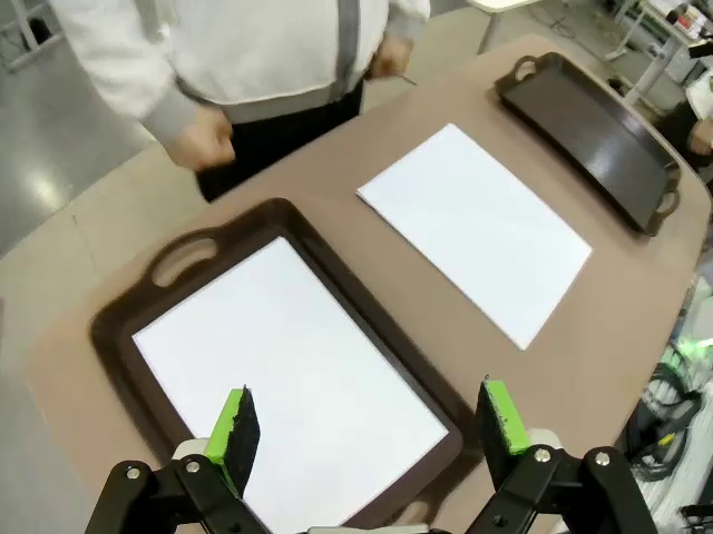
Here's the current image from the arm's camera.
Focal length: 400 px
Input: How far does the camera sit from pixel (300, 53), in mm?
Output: 501
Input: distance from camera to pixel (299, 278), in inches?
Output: 18.1
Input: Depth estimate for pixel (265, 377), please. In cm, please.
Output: 40.9
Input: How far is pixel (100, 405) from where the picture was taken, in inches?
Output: 14.6
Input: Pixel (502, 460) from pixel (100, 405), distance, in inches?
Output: 17.2
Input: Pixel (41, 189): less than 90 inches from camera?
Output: yes
